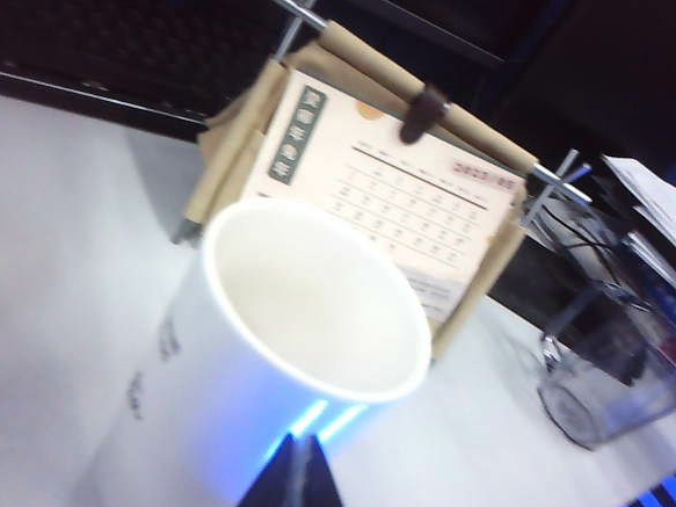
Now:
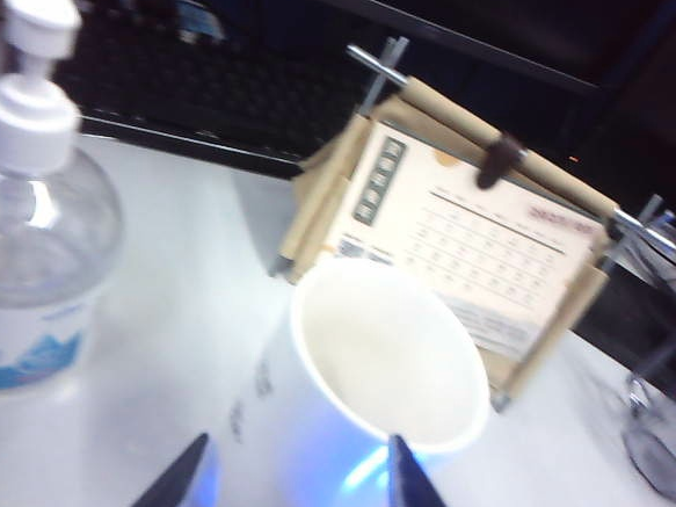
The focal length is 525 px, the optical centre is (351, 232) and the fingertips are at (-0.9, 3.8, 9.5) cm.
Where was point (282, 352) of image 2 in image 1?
[192, 300]
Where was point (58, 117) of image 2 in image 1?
out of view
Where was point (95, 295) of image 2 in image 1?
out of view
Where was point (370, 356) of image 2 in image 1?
[295, 313]
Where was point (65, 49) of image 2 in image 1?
out of view
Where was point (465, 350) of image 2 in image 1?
[404, 296]
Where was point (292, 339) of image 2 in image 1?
[206, 283]
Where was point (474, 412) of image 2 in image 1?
[417, 358]
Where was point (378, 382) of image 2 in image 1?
[305, 340]
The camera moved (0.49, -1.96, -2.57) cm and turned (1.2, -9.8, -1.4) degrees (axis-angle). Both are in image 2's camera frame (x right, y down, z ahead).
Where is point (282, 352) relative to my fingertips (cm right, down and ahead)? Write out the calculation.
In image 1: (192, 300)
Lens distortion: small
With the camera's turn undone = (192, 300) rotated by (-1.2, 9.8, 1.4) degrees = (284, 306)
Disparity in y = 306 − 352 = -46 px
Pixels from centre = 306 − 232 = 74 px
Depth = (focal length × move down − pixels from centre × move ahead) ÷ disparity = (525 × (-1.96) − 74 × (-2.57)) ÷ (-46) = (-1029 − (-190.18)) ÷ (-46) = -838.82 ÷ (-46) = 18.2 cm
Right of the camera = (x − centre x) × depth ÷ focal length = (282 − 351) × 18.2 ÷ 525 = -2.4 cm
Down from the camera = (y − centre y) × depth ÷ focal length = (352 − 232) × 18.2 ÷ 525 = 4.2 cm
Offset = (right, down, depth) − fingertips = (-2.4, 4.2, 18.2) − (-0.9, 3.8, 9.5) = (-1.5, 0.4, 8.7) cm
Between the fingers? no
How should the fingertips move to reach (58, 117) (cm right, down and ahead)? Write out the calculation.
In image 1: out of view, so can't triangulate
Depth ≈ 18.7 cm
Right of the camera = (x − centre x) × depth ÷ focal length = (58 − 351) × 18.7 ÷ 525 = -10.4 cm
Down from the camera = (y − centre y) × depth ÷ focal length = (117 − 232) × 18.7 ÷ 525 = -4.1 cm
Offset = (right, down, depth) − fingertips = (-10.4, -4.1, 18.7) − (-0.9, 3.8, 9.5) = (-9.5, -7.9, 9.2) cm
Between the fingers? no
